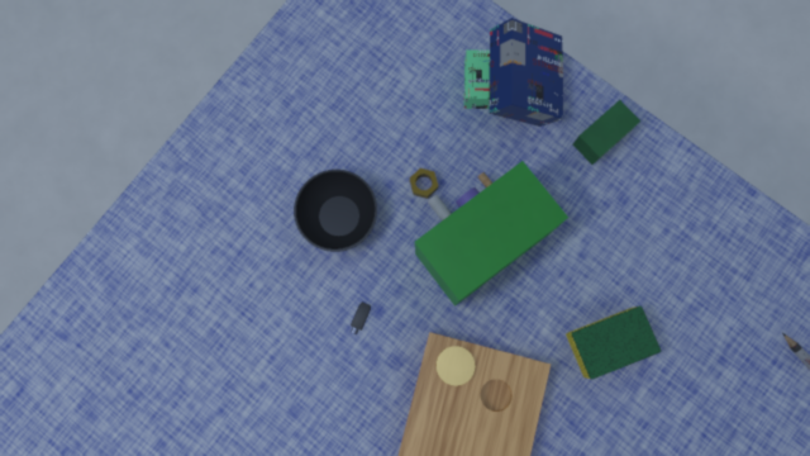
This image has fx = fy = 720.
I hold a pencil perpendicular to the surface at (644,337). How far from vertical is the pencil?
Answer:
~0°
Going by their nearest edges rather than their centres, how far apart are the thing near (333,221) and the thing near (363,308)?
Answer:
~6.7 centimetres
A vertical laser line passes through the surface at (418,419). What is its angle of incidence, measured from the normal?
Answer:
~0°
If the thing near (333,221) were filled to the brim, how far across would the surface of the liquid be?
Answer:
~9.3 centimetres
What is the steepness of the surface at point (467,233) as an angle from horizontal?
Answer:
~0°
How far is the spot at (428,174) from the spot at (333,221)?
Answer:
~13.0 centimetres
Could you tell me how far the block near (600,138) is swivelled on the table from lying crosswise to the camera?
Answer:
~41°
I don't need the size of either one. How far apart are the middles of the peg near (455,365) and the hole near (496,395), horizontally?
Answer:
~5.7 centimetres
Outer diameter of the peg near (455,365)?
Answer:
~4.4 centimetres
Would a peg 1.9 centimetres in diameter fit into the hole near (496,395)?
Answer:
yes
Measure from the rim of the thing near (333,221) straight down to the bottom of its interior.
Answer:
~3.9 centimetres
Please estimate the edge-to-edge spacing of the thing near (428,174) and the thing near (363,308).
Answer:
~14.5 centimetres
